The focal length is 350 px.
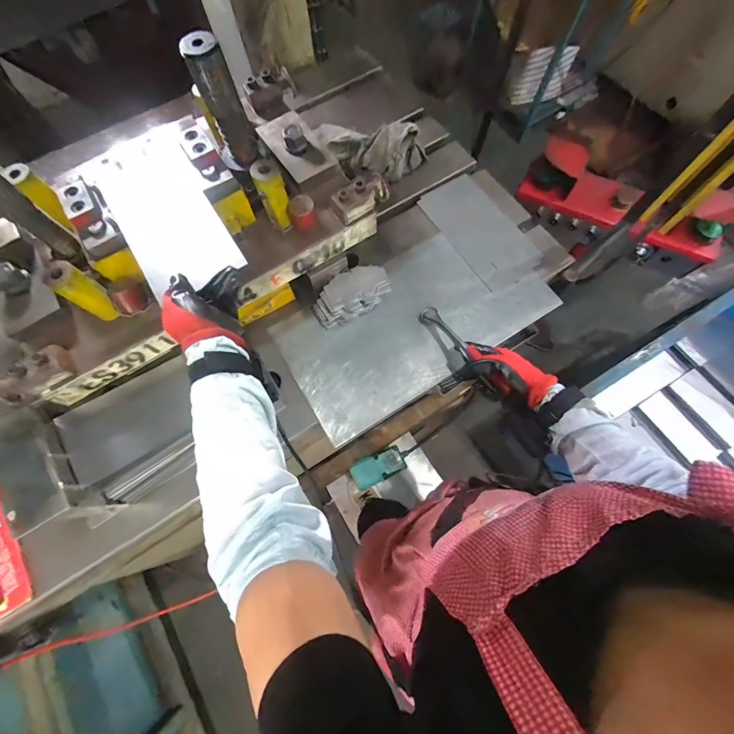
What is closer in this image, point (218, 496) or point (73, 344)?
point (218, 496)

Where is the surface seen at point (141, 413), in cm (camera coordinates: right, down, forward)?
(-36.3, 7.5, 55.5)

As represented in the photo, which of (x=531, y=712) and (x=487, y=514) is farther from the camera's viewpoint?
(x=487, y=514)

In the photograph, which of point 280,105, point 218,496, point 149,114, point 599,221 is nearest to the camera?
point 218,496

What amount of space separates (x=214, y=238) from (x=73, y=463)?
0.377 meters

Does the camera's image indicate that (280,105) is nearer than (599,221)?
Yes

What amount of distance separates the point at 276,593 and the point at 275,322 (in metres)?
0.509

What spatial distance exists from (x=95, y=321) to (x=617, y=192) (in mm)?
1320

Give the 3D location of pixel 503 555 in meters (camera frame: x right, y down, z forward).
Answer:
(0.096, 0.132, 0.243)

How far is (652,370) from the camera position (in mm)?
1305

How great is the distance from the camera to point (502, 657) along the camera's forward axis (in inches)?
7.23

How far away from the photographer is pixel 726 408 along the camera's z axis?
122.8 centimetres

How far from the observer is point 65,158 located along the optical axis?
42.35 inches

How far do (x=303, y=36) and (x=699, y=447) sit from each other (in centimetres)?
179.0

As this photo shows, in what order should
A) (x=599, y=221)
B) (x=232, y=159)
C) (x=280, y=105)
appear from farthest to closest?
(x=599, y=221)
(x=280, y=105)
(x=232, y=159)

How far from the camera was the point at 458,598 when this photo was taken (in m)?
0.231

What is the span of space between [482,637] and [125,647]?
4.889 ft

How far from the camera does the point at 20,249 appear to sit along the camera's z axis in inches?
21.07

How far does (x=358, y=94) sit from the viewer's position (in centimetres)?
86.4

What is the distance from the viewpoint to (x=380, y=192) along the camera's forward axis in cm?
56.2

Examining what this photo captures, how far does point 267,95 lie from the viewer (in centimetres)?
63.3

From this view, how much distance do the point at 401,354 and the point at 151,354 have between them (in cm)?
41.4

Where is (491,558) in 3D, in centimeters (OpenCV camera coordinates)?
(8.9, 13.6, 24.6)
